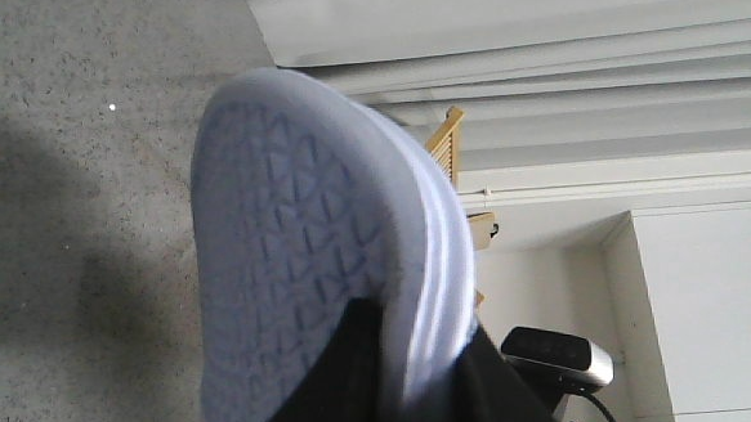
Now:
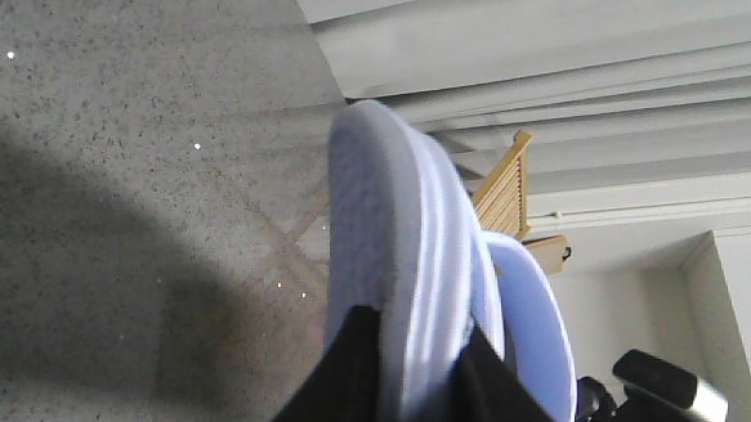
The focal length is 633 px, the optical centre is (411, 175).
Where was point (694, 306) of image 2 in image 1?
[611, 283]
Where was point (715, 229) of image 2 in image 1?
[633, 209]
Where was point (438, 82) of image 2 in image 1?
[374, 55]
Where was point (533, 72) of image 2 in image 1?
[469, 49]
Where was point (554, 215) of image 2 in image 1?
[484, 192]
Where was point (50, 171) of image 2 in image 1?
out of view
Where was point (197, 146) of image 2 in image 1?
[112, 107]
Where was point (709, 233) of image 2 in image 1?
[627, 213]
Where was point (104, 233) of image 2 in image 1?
[5, 195]
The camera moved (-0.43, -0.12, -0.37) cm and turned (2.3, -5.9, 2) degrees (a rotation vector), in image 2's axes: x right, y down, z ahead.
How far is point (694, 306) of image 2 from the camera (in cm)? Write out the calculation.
Same point in image 1: (611, 283)
Lens distortion: small
Corrected for the turn = (611, 283) rotated by (-2.3, 5.9, -2) degrees = (692, 306)
Disparity in x = 692 - 694 = -2 px, too small to triangulate
Depth ≈ 172.6 cm
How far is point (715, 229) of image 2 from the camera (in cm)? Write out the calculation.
Same point in image 1: (633, 209)
Lens distortion: small
Corrected for the turn = (633, 209) rotated by (-2.3, 5.9, -2) degrees = (712, 227)
Disparity in x = 712 - 715 = -3 px, too small to triangulate
Depth ≈ 149.6 cm
